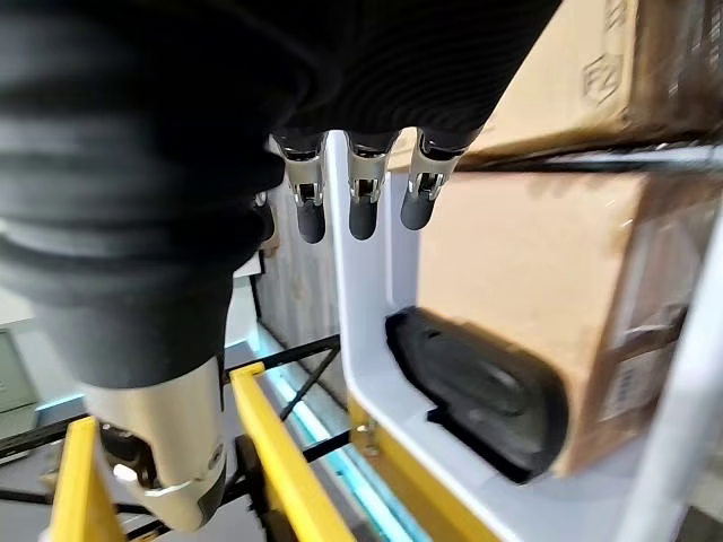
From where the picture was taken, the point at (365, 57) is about 6.2 cm away.
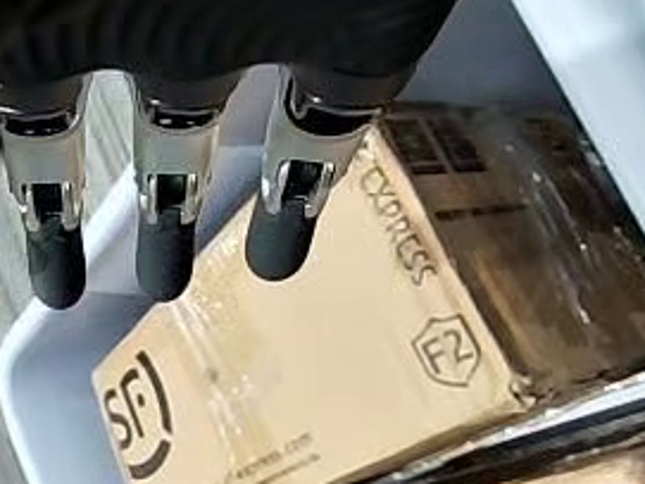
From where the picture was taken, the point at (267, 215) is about 16.7 cm away.
